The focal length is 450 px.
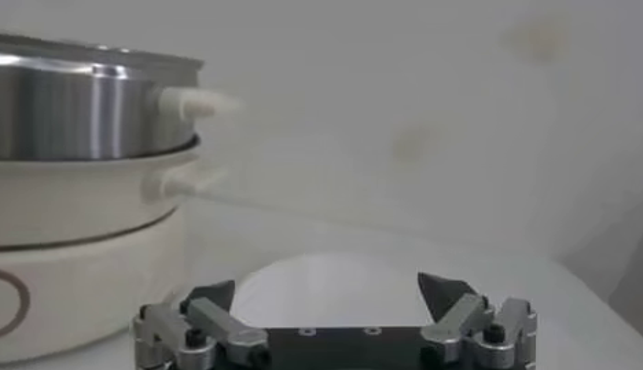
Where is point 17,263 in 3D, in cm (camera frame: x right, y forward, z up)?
(-19.4, 28.1, -5.0)

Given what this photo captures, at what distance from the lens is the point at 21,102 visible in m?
0.260

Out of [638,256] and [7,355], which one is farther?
[638,256]

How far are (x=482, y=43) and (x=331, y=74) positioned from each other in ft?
0.742

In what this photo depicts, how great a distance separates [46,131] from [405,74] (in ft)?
1.732

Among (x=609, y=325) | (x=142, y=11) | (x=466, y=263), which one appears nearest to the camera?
(x=609, y=325)

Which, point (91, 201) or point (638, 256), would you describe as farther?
point (638, 256)

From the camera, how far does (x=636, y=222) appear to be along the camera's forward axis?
2.273ft

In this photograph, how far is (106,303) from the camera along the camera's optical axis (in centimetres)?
32.8

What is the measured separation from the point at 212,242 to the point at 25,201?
31.0 cm

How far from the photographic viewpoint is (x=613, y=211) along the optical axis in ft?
2.276

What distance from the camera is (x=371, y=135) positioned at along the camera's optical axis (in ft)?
2.334

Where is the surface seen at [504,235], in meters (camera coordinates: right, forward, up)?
(0.289, 0.721, -0.080)

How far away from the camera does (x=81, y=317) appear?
1.034 ft

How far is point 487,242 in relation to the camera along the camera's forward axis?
726mm

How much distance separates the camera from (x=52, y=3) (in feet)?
2.380

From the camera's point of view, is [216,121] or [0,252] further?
[216,121]

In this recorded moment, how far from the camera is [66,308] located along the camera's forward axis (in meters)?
0.306

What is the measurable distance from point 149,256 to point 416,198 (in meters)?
0.469

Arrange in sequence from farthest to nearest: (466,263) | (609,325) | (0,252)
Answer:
(466,263) > (609,325) > (0,252)

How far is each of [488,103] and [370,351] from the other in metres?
0.605

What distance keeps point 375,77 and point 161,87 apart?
42.6 cm

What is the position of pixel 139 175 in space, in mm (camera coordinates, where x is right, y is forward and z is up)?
(-132, 324, 7)
